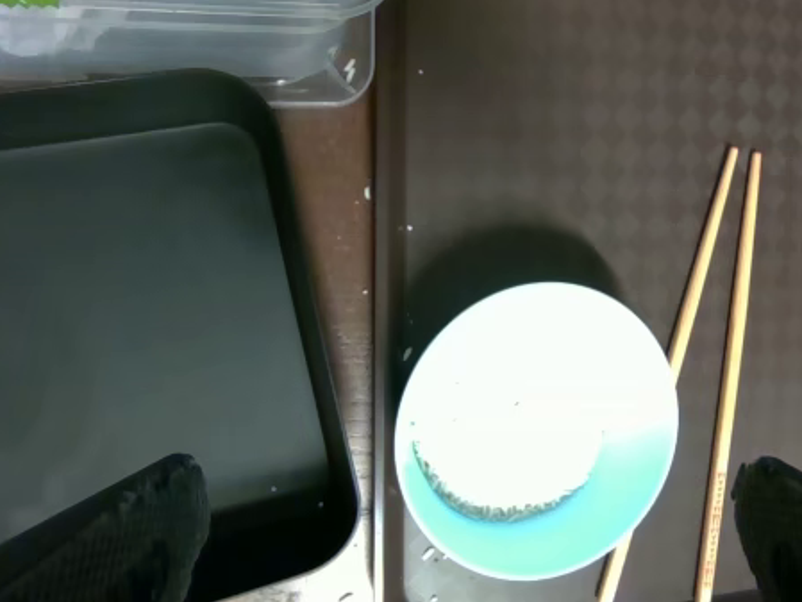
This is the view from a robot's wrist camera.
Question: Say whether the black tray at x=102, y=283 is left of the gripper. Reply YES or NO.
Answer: YES.

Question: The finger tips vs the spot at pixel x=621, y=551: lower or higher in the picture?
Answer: Higher.

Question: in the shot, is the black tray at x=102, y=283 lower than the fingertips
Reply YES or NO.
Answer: NO.

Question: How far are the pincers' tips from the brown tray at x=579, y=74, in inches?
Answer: 9.1 in.

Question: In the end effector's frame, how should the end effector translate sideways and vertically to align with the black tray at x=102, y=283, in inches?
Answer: Left: 5.7 in, down: 1.1 in.

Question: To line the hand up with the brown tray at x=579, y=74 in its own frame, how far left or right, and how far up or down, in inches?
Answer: Right: 2.1 in, up: 1.6 in.

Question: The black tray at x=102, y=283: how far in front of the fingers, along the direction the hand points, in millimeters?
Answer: 132 mm.

